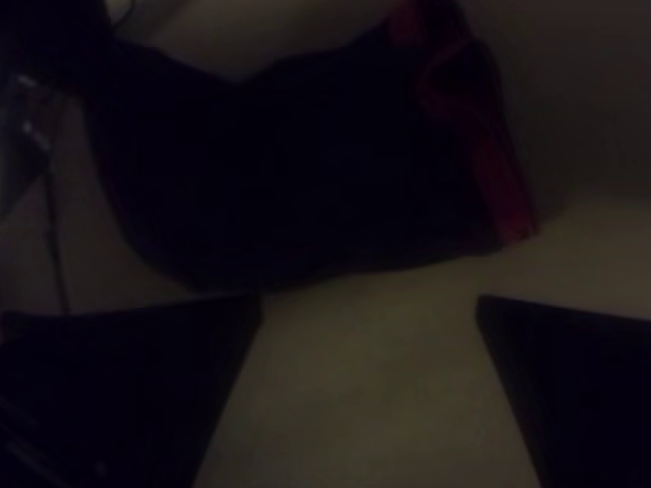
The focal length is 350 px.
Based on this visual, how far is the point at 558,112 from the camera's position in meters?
0.19

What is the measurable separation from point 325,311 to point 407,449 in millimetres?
112

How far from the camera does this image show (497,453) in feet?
0.62

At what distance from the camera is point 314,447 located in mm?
220

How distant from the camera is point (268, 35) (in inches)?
10.06

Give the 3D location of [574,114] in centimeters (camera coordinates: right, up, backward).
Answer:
(17.6, 9.1, -19.1)

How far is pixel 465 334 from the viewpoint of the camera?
0.20 metres

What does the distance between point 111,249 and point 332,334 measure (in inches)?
8.37

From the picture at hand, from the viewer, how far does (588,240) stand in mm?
184

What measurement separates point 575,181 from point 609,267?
0.07 meters

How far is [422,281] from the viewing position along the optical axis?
211 millimetres

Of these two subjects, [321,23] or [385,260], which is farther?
[321,23]

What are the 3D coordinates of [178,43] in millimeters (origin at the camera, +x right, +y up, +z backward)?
(-151, 190, -281)

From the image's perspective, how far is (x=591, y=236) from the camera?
184 mm

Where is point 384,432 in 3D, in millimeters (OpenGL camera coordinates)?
(35, -128, -209)

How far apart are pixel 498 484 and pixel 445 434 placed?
0.212 ft

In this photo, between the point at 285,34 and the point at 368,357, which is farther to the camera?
the point at 285,34

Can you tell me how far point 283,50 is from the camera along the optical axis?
0.820 feet

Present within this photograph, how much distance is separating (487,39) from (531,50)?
36 mm

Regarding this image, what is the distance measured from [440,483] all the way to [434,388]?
0.08m

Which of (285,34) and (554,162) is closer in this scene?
(554,162)
